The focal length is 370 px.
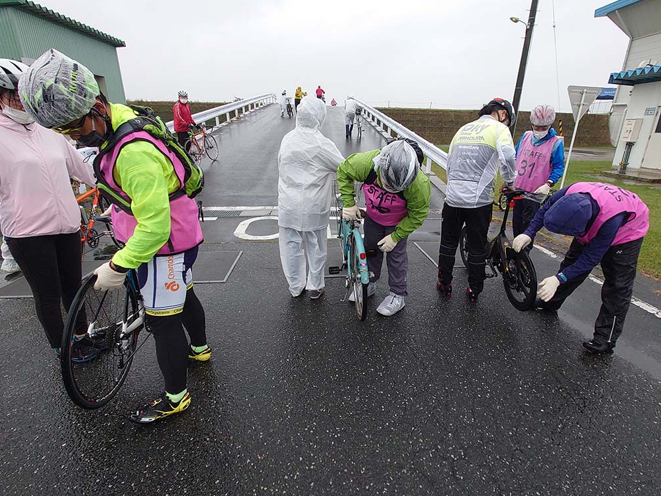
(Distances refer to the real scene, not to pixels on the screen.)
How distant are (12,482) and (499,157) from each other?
13.9ft

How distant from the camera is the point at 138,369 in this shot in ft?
9.78

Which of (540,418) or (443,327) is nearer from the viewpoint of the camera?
(540,418)

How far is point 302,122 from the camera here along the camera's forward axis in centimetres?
358

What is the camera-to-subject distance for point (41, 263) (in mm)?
2692

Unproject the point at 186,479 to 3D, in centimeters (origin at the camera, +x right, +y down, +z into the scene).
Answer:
(-79, 128, 205)

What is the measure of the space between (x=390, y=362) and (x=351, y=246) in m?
1.29

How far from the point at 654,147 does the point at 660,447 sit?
14.4 m

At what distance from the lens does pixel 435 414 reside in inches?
97.0

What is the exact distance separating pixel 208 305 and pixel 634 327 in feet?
14.1

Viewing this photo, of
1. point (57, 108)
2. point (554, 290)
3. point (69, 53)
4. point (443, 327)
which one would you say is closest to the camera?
point (57, 108)

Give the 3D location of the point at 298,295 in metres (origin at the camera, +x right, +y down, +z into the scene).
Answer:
(-0.34, 0.53, 4.11)

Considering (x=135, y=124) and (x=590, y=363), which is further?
(x=590, y=363)

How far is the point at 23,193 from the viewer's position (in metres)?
2.57

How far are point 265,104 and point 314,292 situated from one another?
30.3 m

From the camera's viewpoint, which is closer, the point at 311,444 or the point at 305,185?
the point at 311,444

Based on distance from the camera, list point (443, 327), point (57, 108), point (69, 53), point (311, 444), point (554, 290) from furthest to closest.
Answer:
point (69, 53) > point (443, 327) > point (554, 290) > point (311, 444) > point (57, 108)

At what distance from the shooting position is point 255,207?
7.62 m

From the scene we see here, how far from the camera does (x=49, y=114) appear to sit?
6.04 ft

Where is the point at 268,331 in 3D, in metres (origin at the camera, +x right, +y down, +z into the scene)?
(-0.57, 0.78, 3.48)

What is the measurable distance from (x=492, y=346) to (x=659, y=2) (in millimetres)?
21558

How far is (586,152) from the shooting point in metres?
23.1

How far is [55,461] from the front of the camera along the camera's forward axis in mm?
2172
